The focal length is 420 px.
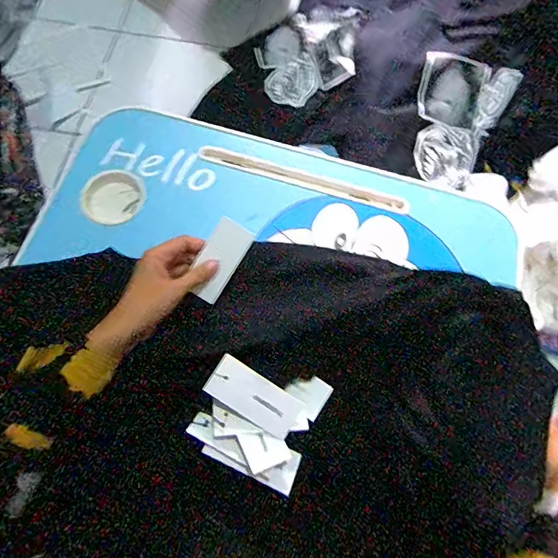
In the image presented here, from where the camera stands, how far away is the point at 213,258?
17.77 inches

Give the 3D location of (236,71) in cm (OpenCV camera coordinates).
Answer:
(-9.4, -45.5, 92.1)

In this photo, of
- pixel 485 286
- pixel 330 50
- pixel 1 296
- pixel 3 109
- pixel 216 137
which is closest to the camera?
pixel 1 296

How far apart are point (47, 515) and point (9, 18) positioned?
38.74 inches

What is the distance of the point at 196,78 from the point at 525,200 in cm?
73.7

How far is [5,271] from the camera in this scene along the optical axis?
0.465 m

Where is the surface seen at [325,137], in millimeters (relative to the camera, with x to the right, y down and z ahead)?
(96, -292, 868)

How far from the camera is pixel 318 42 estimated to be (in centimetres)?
91.9

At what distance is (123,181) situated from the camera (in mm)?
535

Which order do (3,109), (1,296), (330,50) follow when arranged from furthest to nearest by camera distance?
(330,50), (3,109), (1,296)

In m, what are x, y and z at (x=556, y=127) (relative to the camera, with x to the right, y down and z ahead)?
(0.515, -0.281, 0.780)

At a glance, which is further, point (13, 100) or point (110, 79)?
point (110, 79)

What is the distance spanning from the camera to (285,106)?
898 millimetres

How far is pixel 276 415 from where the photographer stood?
0.402 meters

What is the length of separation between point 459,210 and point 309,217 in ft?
0.645

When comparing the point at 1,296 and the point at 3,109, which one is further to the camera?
the point at 3,109

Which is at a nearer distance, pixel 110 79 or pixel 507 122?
pixel 507 122

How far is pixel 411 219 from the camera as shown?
21.50 inches

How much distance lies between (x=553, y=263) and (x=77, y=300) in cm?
72.7

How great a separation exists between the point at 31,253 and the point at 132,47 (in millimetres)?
681

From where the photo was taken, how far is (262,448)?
38.8 centimetres

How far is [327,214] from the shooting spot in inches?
21.30

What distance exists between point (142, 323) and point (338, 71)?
0.729 m
